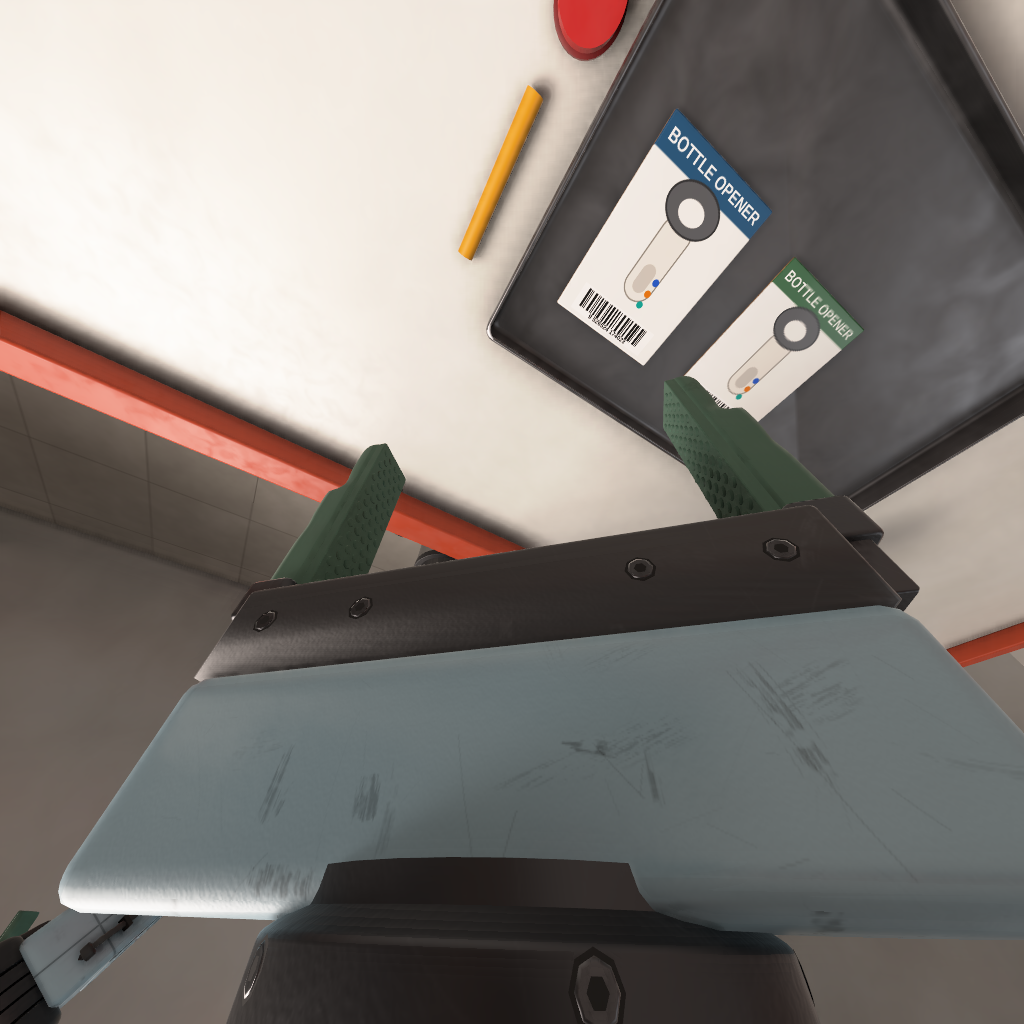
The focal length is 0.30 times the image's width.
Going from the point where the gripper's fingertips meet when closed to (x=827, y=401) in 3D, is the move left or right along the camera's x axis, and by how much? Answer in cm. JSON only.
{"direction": "right", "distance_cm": 40.0}

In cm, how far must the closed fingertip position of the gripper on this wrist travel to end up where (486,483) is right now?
42.6

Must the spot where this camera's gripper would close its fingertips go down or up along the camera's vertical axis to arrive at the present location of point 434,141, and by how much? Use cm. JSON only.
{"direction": "up", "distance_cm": 30.1}

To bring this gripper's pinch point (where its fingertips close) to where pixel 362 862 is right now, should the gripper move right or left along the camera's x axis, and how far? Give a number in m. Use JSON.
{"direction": "left", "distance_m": 0.019}

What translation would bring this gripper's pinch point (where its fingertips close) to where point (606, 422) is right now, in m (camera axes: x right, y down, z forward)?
(0.126, -0.091, 0.350)

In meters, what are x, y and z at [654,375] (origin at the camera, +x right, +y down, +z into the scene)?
(0.177, -0.169, 0.453)

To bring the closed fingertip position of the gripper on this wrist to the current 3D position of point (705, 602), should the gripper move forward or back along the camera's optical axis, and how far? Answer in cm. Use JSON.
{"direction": "back", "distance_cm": 9.7}

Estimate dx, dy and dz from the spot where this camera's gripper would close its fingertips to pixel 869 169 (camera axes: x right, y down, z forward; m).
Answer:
(0.318, -0.276, 0.179)

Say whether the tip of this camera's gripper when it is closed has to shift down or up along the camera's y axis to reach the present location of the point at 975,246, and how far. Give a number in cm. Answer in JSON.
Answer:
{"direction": "up", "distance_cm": 23.1}

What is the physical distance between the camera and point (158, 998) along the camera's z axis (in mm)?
1128

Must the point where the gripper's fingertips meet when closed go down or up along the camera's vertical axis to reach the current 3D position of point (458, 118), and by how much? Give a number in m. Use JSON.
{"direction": "up", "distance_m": 0.312}

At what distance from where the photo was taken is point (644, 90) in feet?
0.990

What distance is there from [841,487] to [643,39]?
583mm

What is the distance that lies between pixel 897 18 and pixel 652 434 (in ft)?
1.183

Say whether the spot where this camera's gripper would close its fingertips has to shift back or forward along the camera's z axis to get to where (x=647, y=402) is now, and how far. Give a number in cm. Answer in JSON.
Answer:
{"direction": "forward", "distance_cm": 32.6}

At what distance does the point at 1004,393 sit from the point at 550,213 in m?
0.603

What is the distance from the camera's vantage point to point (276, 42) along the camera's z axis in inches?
11.57

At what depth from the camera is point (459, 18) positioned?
28.3 cm

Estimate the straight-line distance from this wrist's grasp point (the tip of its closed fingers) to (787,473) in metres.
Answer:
0.091

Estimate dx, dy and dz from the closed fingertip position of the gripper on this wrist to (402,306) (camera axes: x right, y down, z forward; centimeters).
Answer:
(-12.8, -20.2, 26.6)
